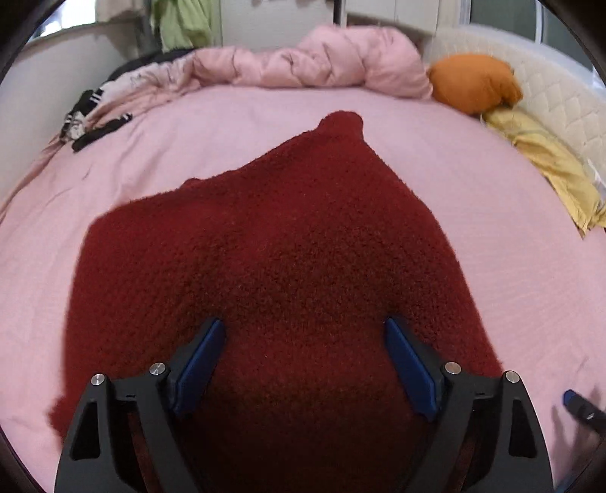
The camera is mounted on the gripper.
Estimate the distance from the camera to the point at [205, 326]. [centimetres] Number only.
10.0
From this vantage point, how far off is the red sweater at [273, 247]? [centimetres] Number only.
12.5
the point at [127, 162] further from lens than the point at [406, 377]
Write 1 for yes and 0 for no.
1
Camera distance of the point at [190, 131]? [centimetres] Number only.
35.7
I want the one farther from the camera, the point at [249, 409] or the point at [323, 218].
point at [323, 218]
